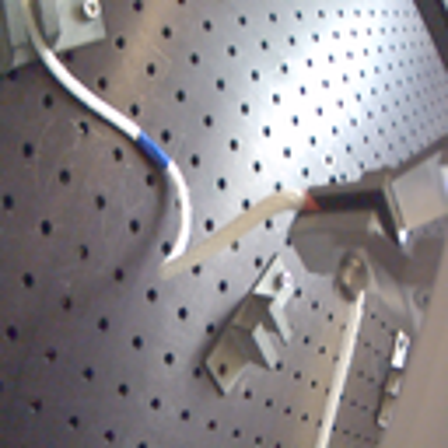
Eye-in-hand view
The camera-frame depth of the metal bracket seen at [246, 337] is 0.250 m.
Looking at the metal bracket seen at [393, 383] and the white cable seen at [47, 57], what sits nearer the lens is the white cable.
